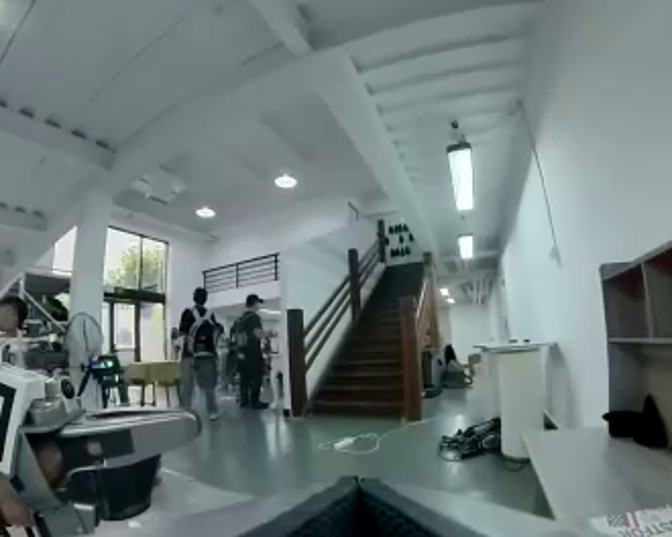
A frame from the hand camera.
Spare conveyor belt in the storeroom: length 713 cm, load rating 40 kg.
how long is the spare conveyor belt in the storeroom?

The spare conveyor belt is 713 cm long.

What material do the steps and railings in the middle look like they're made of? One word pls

Wood

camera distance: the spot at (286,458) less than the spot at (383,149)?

yes

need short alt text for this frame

Bright indoor workspace with a central staircase

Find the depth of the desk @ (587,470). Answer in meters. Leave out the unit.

0.53

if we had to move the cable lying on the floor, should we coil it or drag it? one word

Coil

